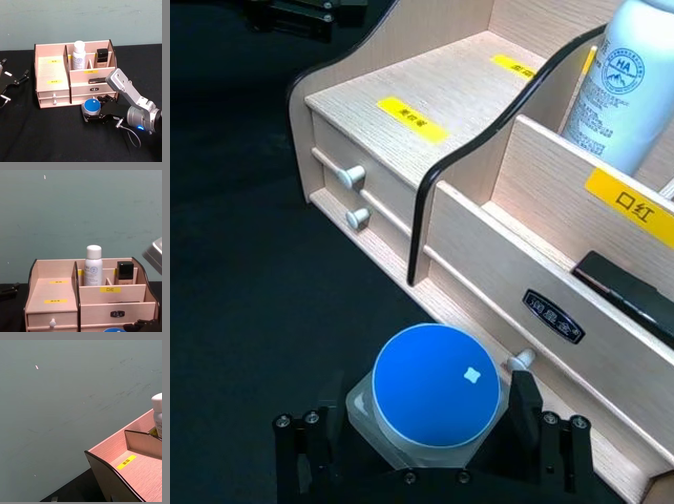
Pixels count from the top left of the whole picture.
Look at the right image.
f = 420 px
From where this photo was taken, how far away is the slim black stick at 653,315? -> 19.2 centimeters.
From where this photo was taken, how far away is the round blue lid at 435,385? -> 17.3 centimeters.
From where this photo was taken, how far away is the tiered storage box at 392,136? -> 23.1 centimeters.
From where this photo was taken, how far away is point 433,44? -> 29.7 centimeters.
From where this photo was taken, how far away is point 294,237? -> 28.4 centimeters.
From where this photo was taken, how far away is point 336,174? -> 27.6 centimeters.
